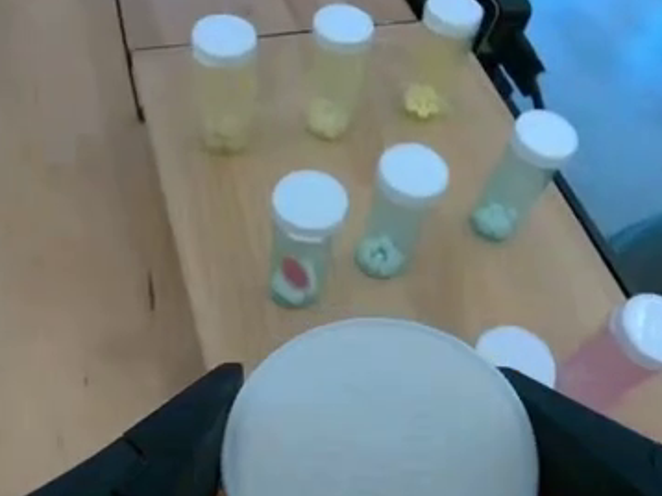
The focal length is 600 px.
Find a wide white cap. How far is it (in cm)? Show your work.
Position in the image: (380, 456)
Opposite edges: (222, 467), (537, 467)
Apparent size = 537 − 222 = 315 px
Physical size ≈ 4.4 cm
Depth = focal length × physical size ÷ apparent size = 600 × 4.4 ÷ 315 = 8.4 cm
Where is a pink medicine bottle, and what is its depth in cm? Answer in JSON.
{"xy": [648, 341], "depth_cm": 19.7}
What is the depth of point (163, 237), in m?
0.323
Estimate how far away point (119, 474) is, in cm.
6.5
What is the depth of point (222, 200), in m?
0.283
